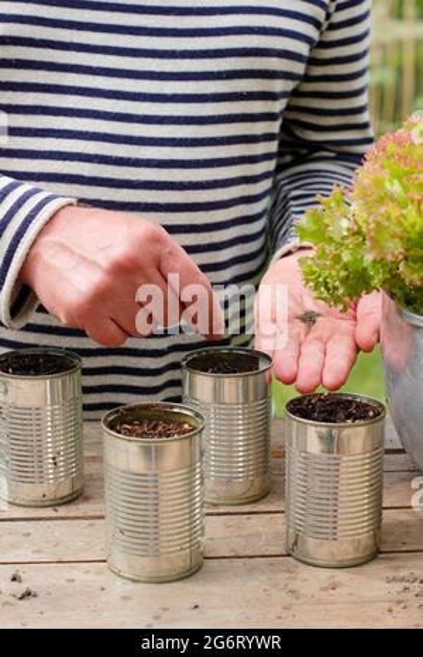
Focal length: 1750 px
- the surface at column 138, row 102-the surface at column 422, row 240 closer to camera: the surface at column 422, row 240
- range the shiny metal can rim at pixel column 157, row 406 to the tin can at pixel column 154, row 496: 0.09 metres
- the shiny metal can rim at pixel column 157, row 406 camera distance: 1.28 metres
